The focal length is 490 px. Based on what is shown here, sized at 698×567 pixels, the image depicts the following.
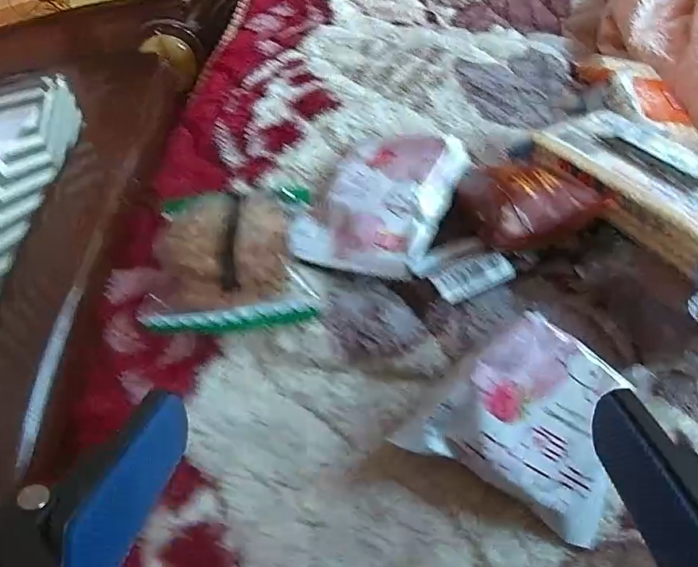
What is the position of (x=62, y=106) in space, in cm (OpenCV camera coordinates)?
(-16.0, -9.3, 22.2)

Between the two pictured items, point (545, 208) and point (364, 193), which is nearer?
point (545, 208)

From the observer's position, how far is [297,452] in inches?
6.23

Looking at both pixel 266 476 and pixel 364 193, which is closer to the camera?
pixel 266 476

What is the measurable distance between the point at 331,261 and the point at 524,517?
0.118 meters

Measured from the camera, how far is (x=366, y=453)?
0.157 metres

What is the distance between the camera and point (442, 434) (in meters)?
0.141

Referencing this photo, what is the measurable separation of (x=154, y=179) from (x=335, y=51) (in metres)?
0.155

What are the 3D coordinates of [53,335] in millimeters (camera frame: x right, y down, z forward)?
(-126, 23, 179)

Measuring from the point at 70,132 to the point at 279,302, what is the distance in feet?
0.566

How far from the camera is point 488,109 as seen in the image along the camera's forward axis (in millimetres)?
270

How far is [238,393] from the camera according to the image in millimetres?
171

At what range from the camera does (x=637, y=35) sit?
0.308 meters

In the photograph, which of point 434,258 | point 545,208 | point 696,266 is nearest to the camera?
point 696,266

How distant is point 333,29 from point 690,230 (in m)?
0.292

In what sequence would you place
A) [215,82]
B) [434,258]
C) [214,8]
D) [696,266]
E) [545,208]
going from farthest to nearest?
[214,8]
[215,82]
[434,258]
[545,208]
[696,266]

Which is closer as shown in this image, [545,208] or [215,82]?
[545,208]

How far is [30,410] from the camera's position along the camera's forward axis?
0.523ft

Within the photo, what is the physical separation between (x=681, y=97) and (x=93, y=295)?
387 millimetres

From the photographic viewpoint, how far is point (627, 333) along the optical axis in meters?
0.168

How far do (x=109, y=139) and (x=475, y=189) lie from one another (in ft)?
0.676

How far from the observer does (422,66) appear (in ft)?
0.965

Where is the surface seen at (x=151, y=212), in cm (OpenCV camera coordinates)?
(-10.4, -3.5, 23.8)
